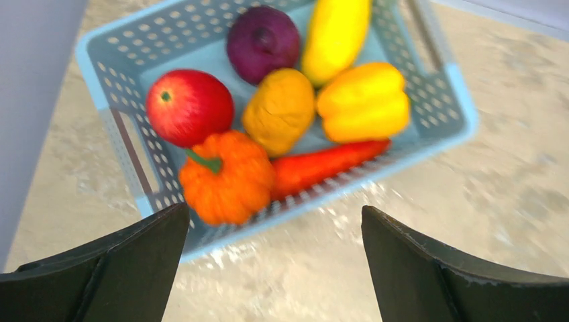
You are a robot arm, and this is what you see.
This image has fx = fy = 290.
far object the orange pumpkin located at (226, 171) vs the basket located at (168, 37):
the basket
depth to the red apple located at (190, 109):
24.8 centimeters
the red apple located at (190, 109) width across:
7.6 centimeters
